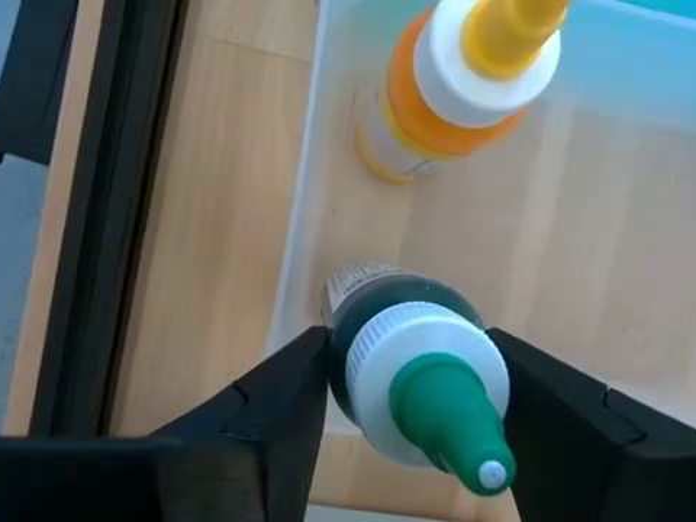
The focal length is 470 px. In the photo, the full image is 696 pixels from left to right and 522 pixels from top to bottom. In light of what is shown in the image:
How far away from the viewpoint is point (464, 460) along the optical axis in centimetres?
6.1

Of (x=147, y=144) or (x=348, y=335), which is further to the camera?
(x=147, y=144)

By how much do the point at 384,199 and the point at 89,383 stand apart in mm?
126

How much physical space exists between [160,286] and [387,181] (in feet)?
0.314

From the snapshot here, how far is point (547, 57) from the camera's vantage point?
0.291 feet

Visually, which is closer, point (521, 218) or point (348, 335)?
point (348, 335)

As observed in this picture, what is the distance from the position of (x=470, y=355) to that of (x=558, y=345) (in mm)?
136

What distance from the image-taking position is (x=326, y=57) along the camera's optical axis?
17.9cm

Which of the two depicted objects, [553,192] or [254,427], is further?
[553,192]

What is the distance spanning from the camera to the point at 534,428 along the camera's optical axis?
77 millimetres

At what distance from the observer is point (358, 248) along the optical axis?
185 mm

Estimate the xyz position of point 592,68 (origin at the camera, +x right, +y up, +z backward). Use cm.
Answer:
(10.0, 7.9, -18.9)

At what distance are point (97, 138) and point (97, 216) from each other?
0.085 ft

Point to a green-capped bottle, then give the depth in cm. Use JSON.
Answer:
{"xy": [421, 384], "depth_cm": 7.3}

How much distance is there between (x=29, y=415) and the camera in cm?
16.2

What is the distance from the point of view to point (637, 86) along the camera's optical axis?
0.192 metres

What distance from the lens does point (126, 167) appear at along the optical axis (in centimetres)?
16.1

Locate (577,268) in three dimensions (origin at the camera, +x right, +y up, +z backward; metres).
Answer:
(0.097, -0.003, -0.195)
